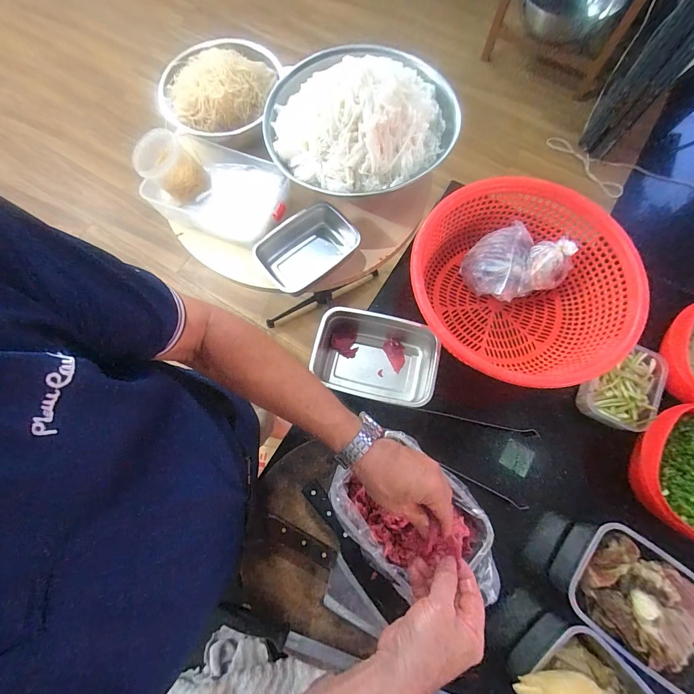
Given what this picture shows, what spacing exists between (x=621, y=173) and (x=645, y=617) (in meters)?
1.61

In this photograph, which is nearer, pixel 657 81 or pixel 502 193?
pixel 502 193

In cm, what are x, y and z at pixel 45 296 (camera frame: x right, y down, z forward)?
(-17.4, -2.9, 19.7)

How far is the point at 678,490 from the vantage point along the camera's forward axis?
539 mm

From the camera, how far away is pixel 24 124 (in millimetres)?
1505

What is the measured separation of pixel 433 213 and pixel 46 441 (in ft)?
1.93

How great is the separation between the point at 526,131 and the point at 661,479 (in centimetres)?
155.9

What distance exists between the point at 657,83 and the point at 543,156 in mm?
392

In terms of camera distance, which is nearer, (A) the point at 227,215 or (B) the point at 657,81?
(A) the point at 227,215

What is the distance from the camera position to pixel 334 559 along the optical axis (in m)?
0.53

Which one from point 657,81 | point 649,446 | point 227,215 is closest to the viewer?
point 649,446

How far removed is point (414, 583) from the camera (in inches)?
15.41

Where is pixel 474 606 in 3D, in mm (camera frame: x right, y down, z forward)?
(138, 279, 367)

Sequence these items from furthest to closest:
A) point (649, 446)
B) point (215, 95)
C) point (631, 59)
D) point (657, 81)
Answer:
point (631, 59)
point (657, 81)
point (215, 95)
point (649, 446)

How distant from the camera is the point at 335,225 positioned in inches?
27.14

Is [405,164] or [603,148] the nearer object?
[405,164]

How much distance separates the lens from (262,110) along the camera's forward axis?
0.66 metres

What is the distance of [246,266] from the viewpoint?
2.472 feet

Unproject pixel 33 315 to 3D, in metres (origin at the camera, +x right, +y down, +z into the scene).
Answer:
(-0.174, -0.018, 0.189)

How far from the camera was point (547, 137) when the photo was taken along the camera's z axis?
150.5cm

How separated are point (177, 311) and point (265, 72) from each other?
25.07 inches

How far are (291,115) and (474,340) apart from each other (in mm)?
544

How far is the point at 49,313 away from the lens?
0.651 ft
